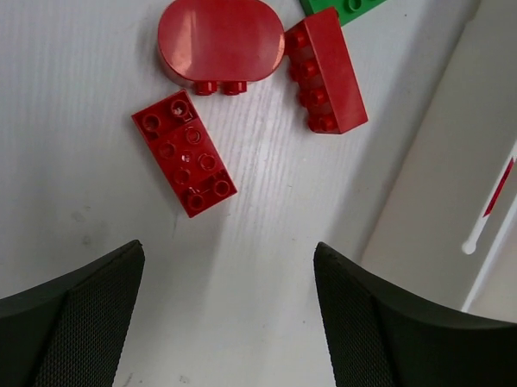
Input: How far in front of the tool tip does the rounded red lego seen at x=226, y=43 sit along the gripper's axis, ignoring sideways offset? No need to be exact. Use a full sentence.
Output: Along the tool axis, the rounded red lego seen at x=226, y=43 sits beyond the tool tip by 3 inches.
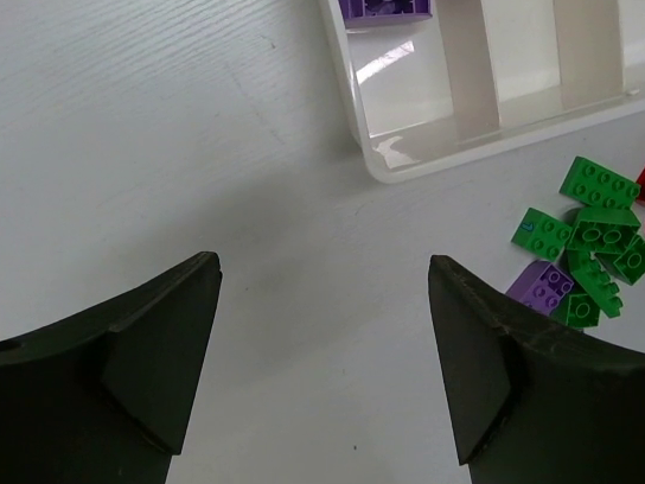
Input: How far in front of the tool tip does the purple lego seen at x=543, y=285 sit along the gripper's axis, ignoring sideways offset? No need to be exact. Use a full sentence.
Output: Along the tool axis, the purple lego seen at x=543, y=285 sits beyond the tool tip by 4 inches.
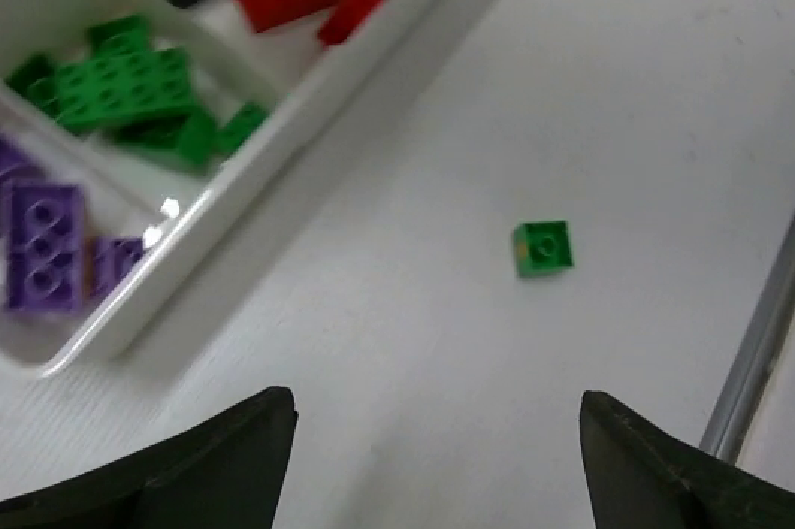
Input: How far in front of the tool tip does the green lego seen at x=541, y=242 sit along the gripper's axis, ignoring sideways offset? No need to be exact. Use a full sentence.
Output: Along the tool axis, the green lego seen at x=541, y=242 sits beyond the tool tip by 8 inches.
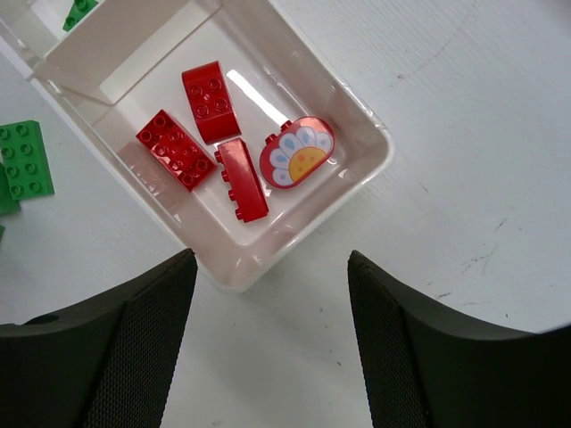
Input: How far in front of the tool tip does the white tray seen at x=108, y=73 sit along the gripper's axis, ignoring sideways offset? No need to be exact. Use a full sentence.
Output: Along the tool axis, the white tray seen at x=108, y=73 sits beyond the tool tip by 8 inches.
